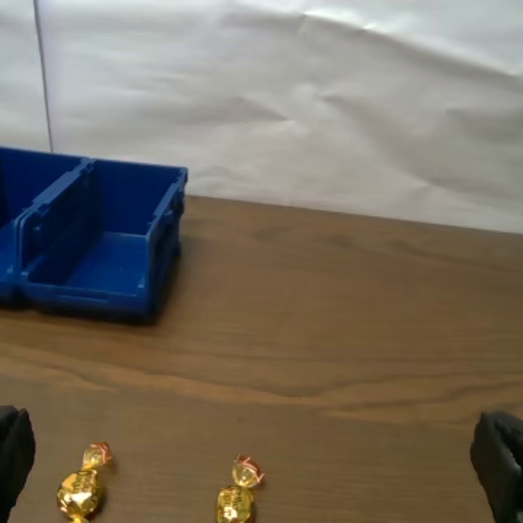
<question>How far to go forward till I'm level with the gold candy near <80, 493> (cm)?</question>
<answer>Something like 9 centimetres.</answer>
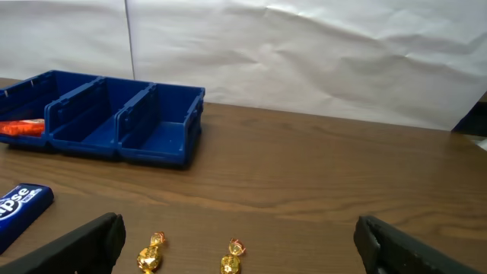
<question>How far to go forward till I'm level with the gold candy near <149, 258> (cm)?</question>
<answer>Something like 9 centimetres.</answer>
